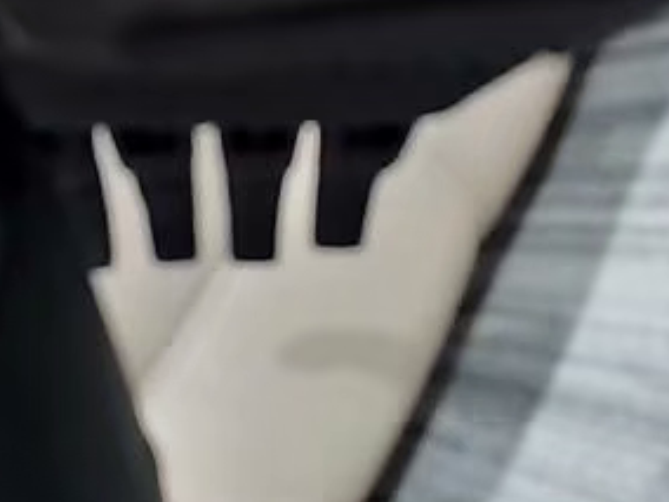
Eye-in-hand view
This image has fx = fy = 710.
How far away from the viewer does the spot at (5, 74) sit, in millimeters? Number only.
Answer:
65
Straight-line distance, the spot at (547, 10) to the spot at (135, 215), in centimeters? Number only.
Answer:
28.6
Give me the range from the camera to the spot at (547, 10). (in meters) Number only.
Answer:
0.064
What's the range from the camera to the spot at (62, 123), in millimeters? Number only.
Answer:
74
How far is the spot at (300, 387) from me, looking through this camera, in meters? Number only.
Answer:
0.389
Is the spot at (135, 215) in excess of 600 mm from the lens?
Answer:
No
